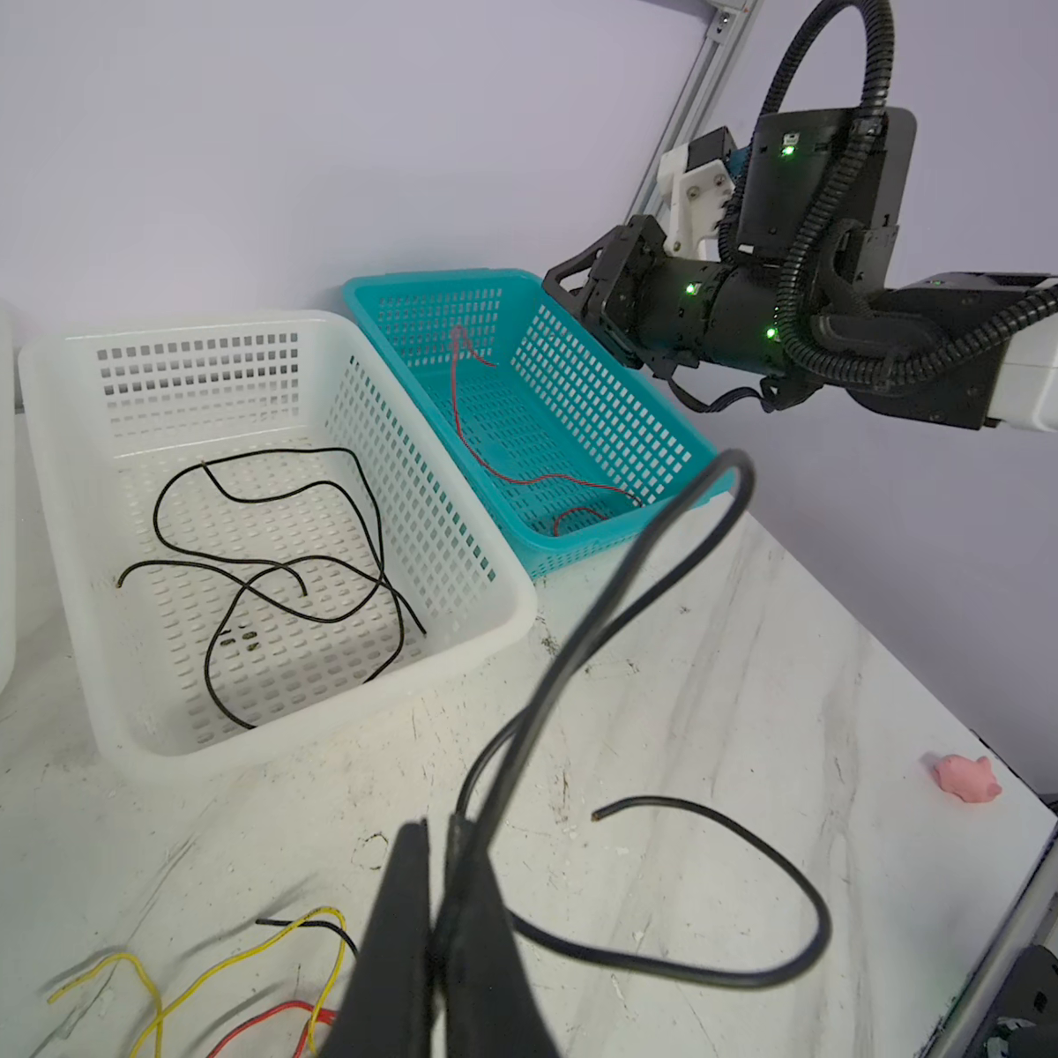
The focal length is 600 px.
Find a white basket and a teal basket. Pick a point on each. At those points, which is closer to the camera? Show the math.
White basket: pixel (141, 402), depth ≈ 49.9 cm
Teal basket: pixel (558, 413), depth ≈ 69.8 cm
Depths: 49.9 < 69.8
Answer: white basket
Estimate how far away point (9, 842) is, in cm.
33.2
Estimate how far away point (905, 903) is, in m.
0.440
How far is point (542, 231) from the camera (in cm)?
73.4
